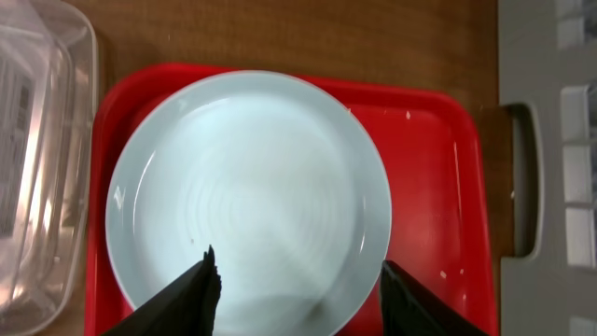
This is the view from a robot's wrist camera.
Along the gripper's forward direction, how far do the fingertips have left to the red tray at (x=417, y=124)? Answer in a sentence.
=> Counting only the direction the gripper points, the red tray at (x=417, y=124) is ahead of the jaw tips by 189 millimeters.
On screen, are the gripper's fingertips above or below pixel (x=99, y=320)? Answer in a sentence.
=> In the photo, the gripper's fingertips are above pixel (x=99, y=320).
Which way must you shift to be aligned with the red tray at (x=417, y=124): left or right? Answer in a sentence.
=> In the photo, the red tray at (x=417, y=124) is found to the right of the gripper.
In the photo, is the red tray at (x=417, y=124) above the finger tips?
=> Yes.
